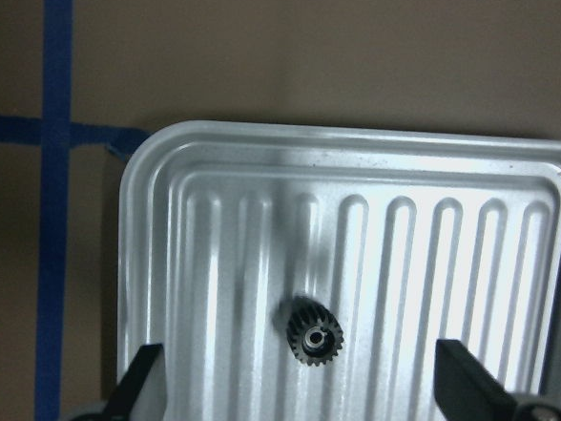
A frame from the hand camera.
Is the ribbed silver tray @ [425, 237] on the gripper's right or left side?
[A] right
[B] left
A
For this image, determine the depth of the small dark bearing gear.
[A] 628 millimeters
[B] 334 millimeters
[C] 178 millimeters
C
In the image seen by the wrist camera, must the arm shift upward or downward to aim at the ribbed silver tray?
[A] down
[B] up
B
Exercise: find the lateral displacement from the fingertips to the small dark bearing gear. A rough figure will do.
8 millimeters to the right
